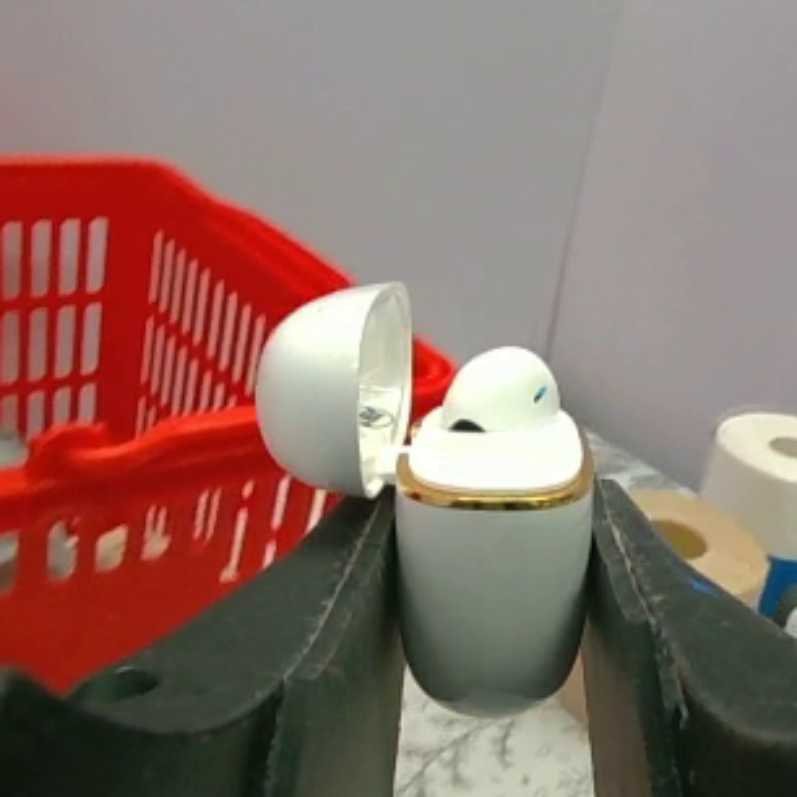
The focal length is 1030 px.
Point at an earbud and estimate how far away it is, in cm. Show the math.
Pixel: (506, 389)
Edge pixels: (449, 389), (556, 389)
Size in the image = 556 − 449 = 107 px
Physical size ≈ 1.4 cm
Depth = focal length × physical size ÷ size in the image = 1030 × 1.4 ÷ 107 = 13.5 cm
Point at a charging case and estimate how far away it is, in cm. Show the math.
Pixel: (488, 506)
Edge pixels: (330, 294), (570, 666)
Size in the image = √((570 − 330)² + (666 − 294)²) = 443 px
Physical size ≈ 5.0 cm
Depth = focal length × physical size ÷ size in the image = 1030 × 5.0 ÷ 443 = 11.6 cm
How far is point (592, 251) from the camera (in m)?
0.939
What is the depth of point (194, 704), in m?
0.069
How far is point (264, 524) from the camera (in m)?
0.364
